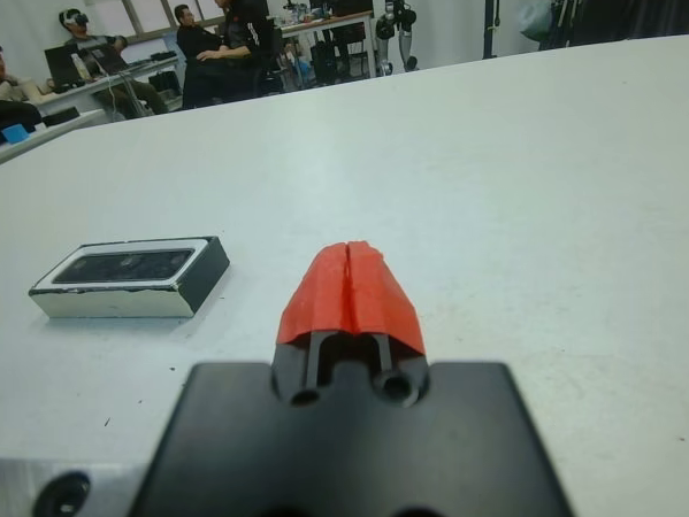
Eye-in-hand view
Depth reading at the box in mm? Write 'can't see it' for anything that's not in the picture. 179
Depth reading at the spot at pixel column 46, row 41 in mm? 2483
